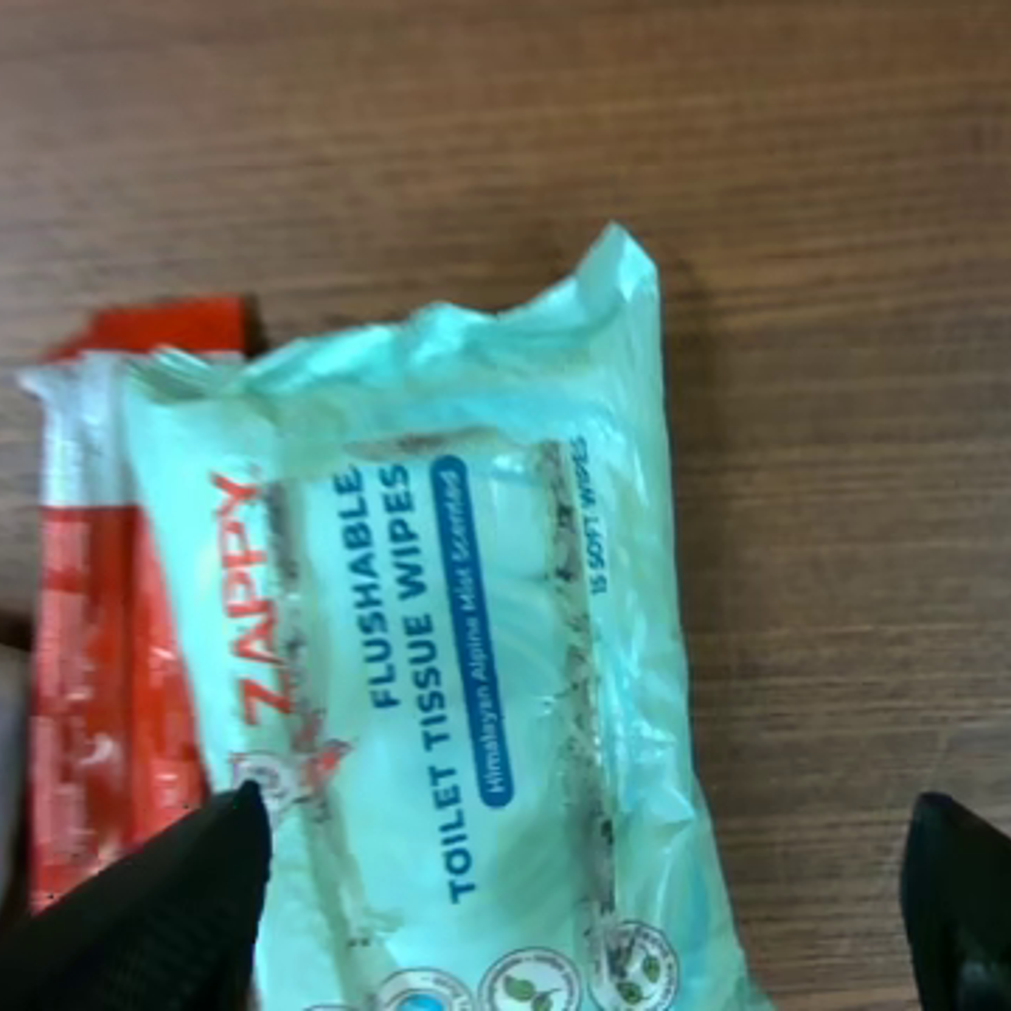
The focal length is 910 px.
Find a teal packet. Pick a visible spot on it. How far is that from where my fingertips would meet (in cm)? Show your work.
Where the fingertips would meet: pixel (581, 837), depth ≈ 9.5 cm
Teal packet: pixel (408, 501), depth ≈ 11.9 cm
Forward = object depth - fingertip depth = 11.9 - 9.5 = 2.4 cm
Right of the fingertips ≈ -2.3 cm
Down from the fingertips ≈ -3.5 cm
Total distance = √(forward² + right² + down²) = √(2.4² + (-2.3)² + (-3.5)²) = 4.8 cm
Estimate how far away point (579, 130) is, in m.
0.148
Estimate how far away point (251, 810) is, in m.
0.092
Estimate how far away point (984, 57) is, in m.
0.149
